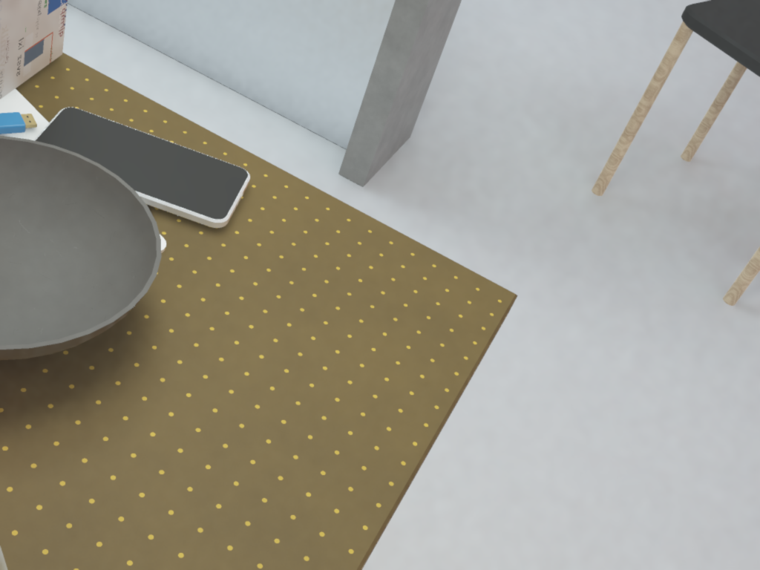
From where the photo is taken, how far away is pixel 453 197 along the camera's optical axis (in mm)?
2083

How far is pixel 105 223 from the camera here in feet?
2.207

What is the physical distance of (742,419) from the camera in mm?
1830

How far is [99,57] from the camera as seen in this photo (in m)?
2.079

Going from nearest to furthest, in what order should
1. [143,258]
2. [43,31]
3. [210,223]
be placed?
1. [143,258]
2. [210,223]
3. [43,31]

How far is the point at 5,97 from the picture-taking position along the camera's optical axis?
0.779 metres

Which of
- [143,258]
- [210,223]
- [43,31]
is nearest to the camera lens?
[143,258]

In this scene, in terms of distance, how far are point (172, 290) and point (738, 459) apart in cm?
134.6

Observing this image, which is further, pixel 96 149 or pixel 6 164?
pixel 96 149

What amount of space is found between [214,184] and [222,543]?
0.306 metres

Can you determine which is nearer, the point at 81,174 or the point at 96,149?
the point at 81,174

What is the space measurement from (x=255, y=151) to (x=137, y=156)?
125.1 cm

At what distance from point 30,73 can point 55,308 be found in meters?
0.263

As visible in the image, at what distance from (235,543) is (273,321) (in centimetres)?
17.9

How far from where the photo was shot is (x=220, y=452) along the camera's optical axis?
0.596 meters

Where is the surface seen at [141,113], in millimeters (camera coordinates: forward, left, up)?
(819, 195, 140)

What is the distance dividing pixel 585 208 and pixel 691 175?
40.7cm

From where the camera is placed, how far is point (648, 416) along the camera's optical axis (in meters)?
1.761

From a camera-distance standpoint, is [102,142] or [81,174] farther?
[102,142]

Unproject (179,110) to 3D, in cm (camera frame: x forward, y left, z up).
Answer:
(202.3, 40.6, 35.2)

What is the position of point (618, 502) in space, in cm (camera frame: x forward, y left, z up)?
(159.2, -38.0, -34.7)

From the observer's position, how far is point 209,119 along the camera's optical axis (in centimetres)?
203.1

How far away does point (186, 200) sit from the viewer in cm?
73.8
